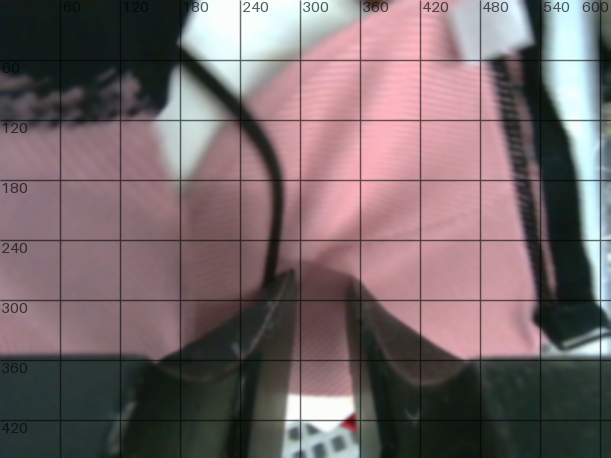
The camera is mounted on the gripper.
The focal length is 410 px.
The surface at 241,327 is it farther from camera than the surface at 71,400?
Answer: Yes.
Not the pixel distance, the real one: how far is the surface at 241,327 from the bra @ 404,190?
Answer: 7.4 cm.
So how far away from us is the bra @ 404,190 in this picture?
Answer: 13.8 cm.
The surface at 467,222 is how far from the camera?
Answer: 14.8 cm.
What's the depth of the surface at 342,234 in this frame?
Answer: 13.7 cm.
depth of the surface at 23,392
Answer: 3.3 cm.
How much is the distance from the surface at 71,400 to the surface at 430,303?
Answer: 13.2 cm.
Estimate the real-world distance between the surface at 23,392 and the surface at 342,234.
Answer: 11.0 cm.
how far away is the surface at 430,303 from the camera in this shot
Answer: 14.8 cm.
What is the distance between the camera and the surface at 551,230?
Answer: 15.5 cm.
